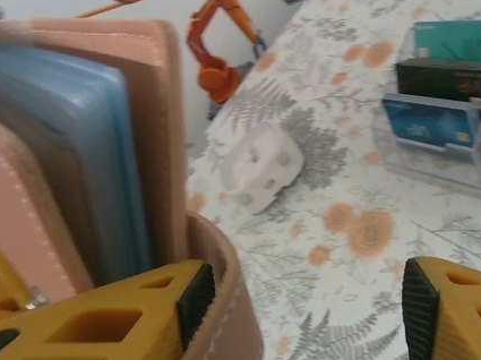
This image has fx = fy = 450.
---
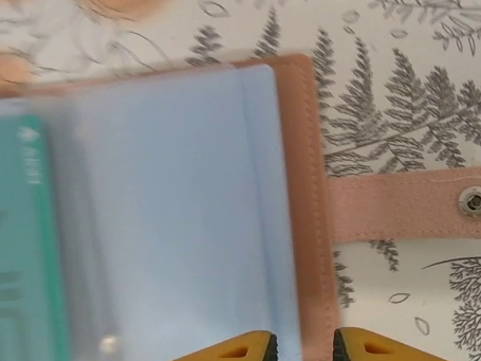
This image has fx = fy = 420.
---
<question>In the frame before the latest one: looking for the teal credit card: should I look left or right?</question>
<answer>right</answer>
